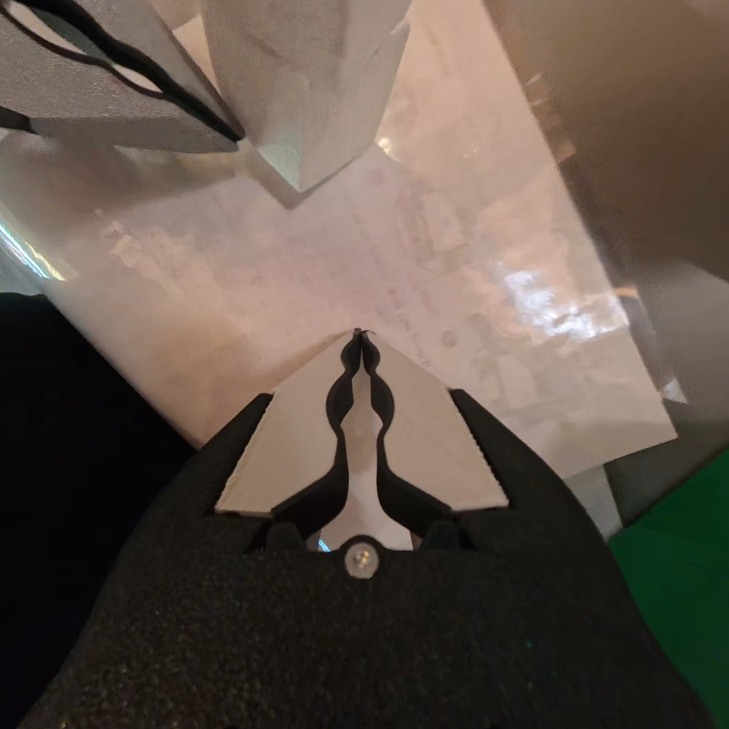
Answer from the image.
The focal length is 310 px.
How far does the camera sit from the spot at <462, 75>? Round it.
Around 15 centimetres.
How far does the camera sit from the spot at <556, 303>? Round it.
Around 15 centimetres.
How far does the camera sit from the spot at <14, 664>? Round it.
Around 11 centimetres.
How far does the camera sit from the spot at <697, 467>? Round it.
Around 15 centimetres.
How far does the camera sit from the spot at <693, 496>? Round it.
Around 14 centimetres.
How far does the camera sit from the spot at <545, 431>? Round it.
Around 16 centimetres.
